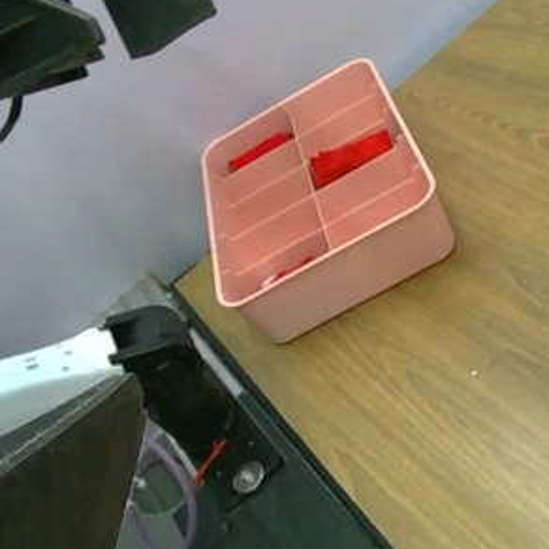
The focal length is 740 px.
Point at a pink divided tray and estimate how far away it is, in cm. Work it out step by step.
Location: (373, 226)
Edges: (213, 258), (419, 149)
Size in pixels = sqrt((419 - 213)**2 + (258 - 149)**2) = 233 px
Physical size ~ 23.8 cm
Distance from the camera = focal length * physical size / size in pixels = 740 * 23.8 / 233 = 75.6 cm
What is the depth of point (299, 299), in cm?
71.1
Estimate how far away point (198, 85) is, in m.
0.865
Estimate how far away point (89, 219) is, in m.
0.861
